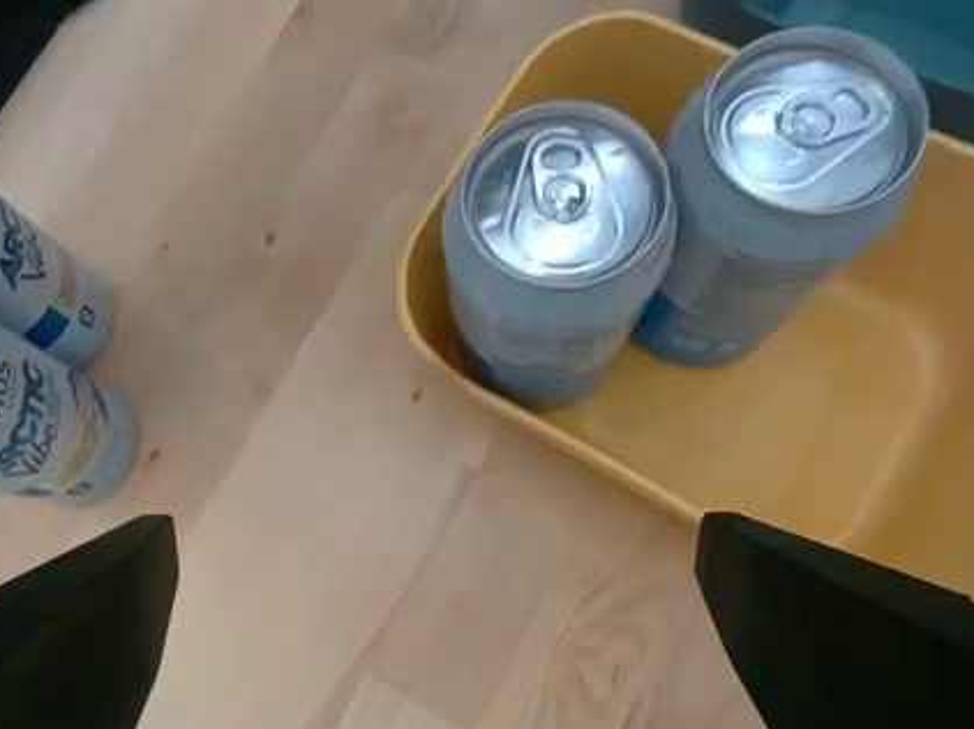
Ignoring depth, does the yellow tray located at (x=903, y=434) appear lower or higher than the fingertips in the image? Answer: higher
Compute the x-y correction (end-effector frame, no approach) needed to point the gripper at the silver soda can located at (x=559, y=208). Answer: 0.037m to the right, 0.041m up
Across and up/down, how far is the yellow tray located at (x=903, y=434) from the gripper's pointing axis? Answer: 0.195m to the right, 0.048m down
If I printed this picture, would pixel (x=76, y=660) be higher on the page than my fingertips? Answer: no
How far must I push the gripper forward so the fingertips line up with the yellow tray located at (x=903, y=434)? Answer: approx. 0.175m
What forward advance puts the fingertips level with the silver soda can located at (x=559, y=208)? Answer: approx. 0.107m
